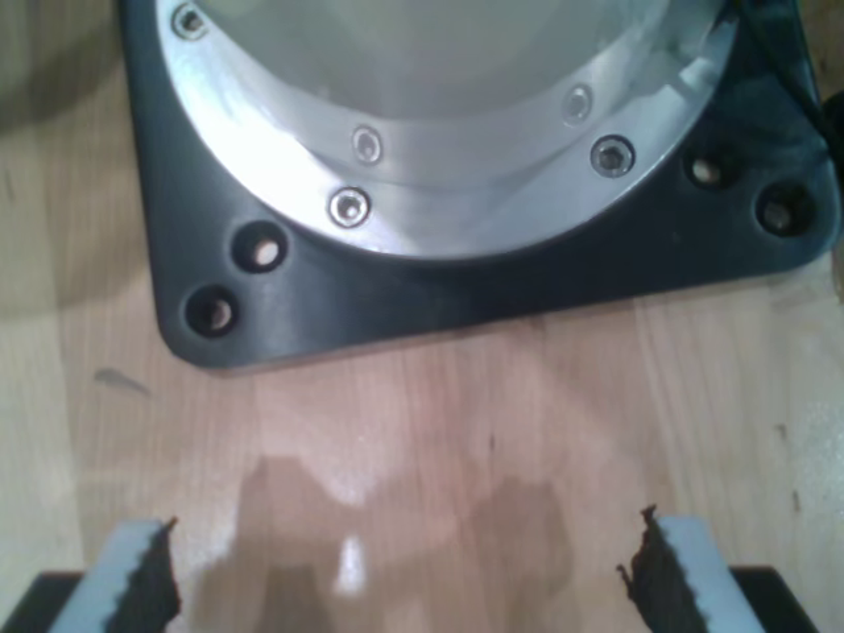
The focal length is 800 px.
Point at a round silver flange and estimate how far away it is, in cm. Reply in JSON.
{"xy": [496, 181], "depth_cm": 16.1}
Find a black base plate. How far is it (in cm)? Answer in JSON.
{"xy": [678, 234], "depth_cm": 16.8}
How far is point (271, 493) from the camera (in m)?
0.174
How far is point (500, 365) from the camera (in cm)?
17.3
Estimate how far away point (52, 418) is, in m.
0.181
